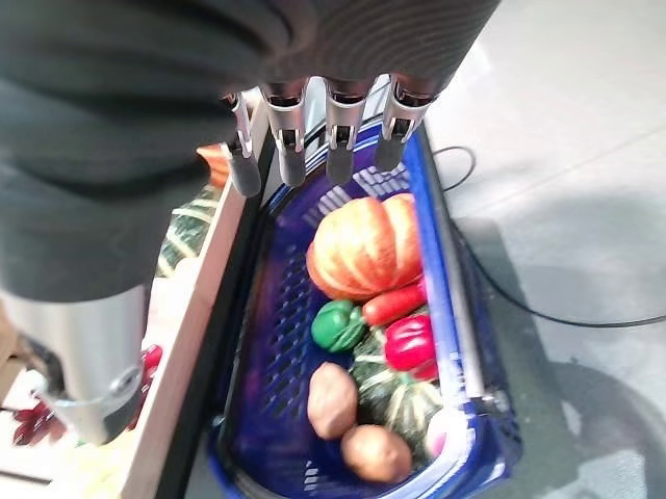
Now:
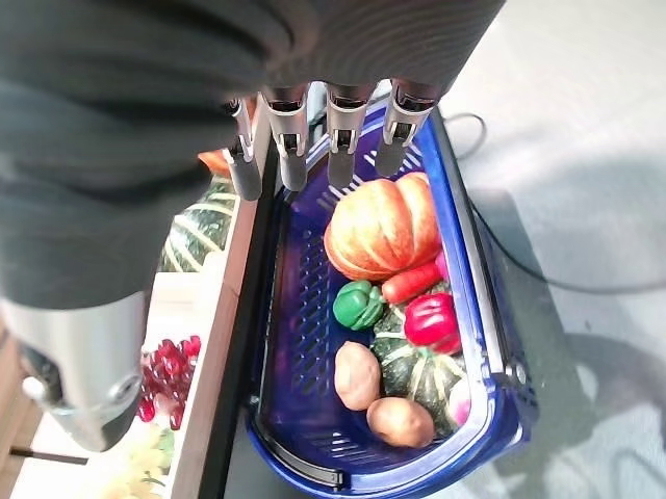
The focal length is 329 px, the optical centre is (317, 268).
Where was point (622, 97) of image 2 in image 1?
[607, 136]
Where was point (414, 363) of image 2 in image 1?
[393, 390]
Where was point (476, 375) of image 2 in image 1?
[453, 401]
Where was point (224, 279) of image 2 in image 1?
[195, 287]
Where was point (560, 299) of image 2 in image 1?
[546, 332]
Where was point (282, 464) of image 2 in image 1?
[239, 495]
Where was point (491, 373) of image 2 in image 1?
[469, 398]
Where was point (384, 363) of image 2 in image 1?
[362, 388]
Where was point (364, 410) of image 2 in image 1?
[338, 438]
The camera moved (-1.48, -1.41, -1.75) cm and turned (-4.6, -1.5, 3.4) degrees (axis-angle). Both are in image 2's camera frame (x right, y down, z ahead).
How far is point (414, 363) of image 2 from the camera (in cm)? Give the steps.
Match in image 1: (393, 390)
Lens distortion: small
With the camera's turn undone = (393, 390) rotated by (4.6, 1.5, -3.4) degrees = (406, 357)
Disparity in x = 406 - 414 = -8 px, too small to triangulate
Depth by eye ~ 46.4 cm
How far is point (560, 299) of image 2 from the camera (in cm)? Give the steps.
Match in image 1: (546, 332)
Lens distortion: small
With the camera's turn undone = (546, 332) rotated by (4.6, 1.5, -3.4) degrees = (559, 292)
Disparity in y = 292 - 299 = -7 px, too small to triangulate
Depth by eye ~ 51.3 cm
